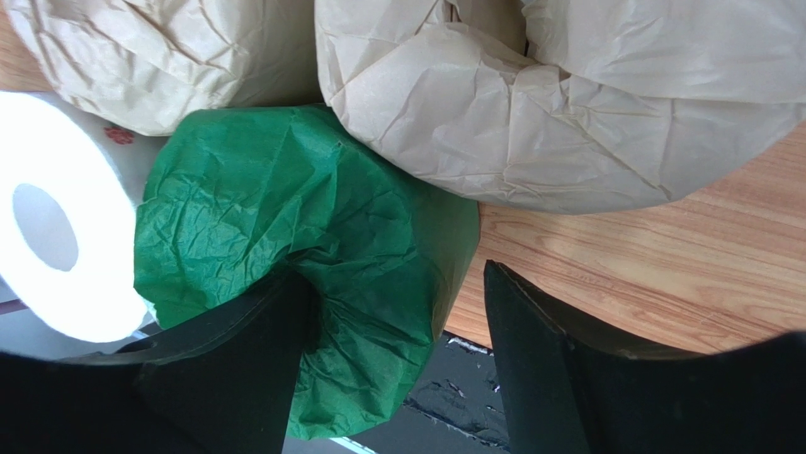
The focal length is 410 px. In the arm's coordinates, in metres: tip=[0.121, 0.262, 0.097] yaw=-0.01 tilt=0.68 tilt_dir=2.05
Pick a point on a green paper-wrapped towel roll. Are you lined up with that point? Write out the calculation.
Green paper-wrapped towel roll: at (284, 208)
Where the gripper would land, going straight down: (396, 272)
Gap right in the image ≈ -0.013 m
Gap up in the image ≈ 0.033 m
Image right, in the arm's axes = (cos(yaw), sin(yaw)) = (cos(-0.01), sin(-0.01)) = (1.000, -0.010)
Image up, in the arm's axes = (-sin(yaw), cos(yaw)) = (0.010, 1.000)
Move = gap right * image right + gap up * image up = -0.013 * (1.000, -0.010) + 0.033 * (0.010, 1.000) = (-0.013, 0.033) m
Goal = tip + move = (0.121, 0.262) + (-0.013, 0.033) = (0.108, 0.295) m
Distance to move = sqrt((-0.013)^2 + 0.033^2) = 0.035 m
Lined up (within 0.02 m)? 0.035 >= 0.02, so no
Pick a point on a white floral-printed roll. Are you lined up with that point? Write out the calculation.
White floral-printed roll: at (57, 227)
Where the gripper would land, going straight down: (396, 272)
Gap right in the image ≈ -0.131 m
Gap up in the image ≈ 0.014 m
Image right, in the arm's axes = (cos(yaw), sin(yaw)) = (cos(-0.01), sin(-0.01)) = (1.000, -0.010)
Image up, in the arm's axes = (-sin(yaw), cos(yaw)) = (0.010, 1.000)
Move = gap right * image right + gap up * image up = -0.131 * (1.000, -0.010) + 0.014 * (0.010, 1.000) = (-0.131, 0.015) m
Goal = tip + move = (0.121, 0.262) + (-0.131, 0.015) = (-0.010, 0.277) m
Distance to move = sqrt((-0.131)^2 + 0.015^2) = 0.132 m
Lined up (within 0.02 m)? 0.132 >= 0.02, so no
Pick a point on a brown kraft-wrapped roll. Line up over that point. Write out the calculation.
Brown kraft-wrapped roll: at (567, 123)
Where the gripper would land, going straight down: (396, 272)
Gap right in the image ≈ 0.053 m
Gap up in the image ≈ 0.055 m
Image right, in the arm's axes = (cos(yaw), sin(yaw)) = (cos(-0.01), sin(-0.01)) = (1.000, -0.010)
Image up, in the arm's axes = (-sin(yaw), cos(yaw)) = (0.010, 1.000)
Move = gap right * image right + gap up * image up = 0.053 * (1.000, -0.010) + 0.055 * (0.010, 1.000) = (0.054, 0.054) m
Goal = tip + move = (0.121, 0.262) + (0.054, 0.054) = (0.175, 0.316) m
Distance to move = sqrt(0.054^2 + 0.054^2) = 0.076 m
Lined up to begin with (within 0.02 m)? 0.076 >= 0.02, so no
